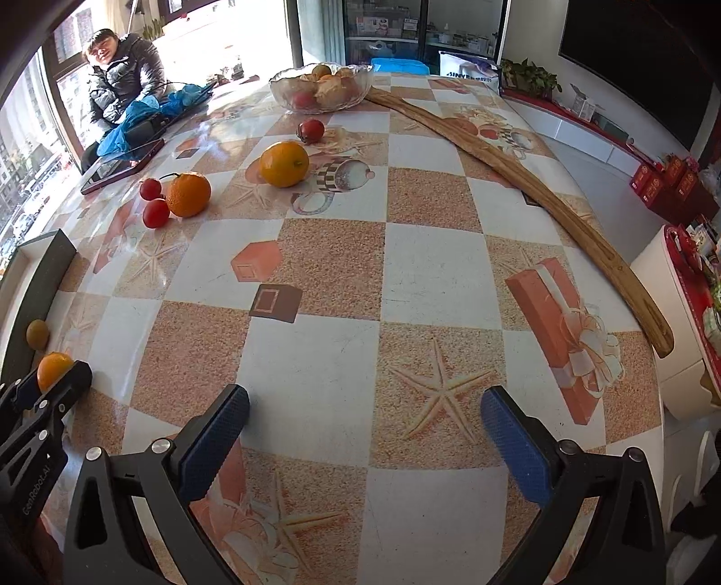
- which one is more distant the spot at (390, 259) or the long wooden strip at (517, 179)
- the long wooden strip at (517, 179)
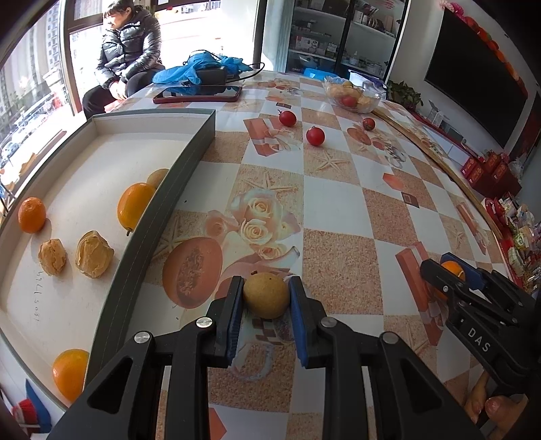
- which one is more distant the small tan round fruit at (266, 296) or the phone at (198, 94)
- the phone
